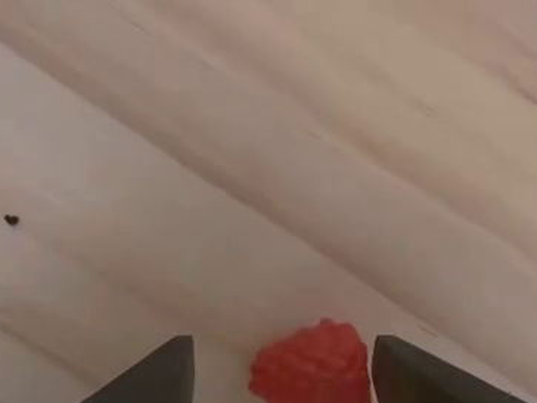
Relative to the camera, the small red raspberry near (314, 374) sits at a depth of 4 in.
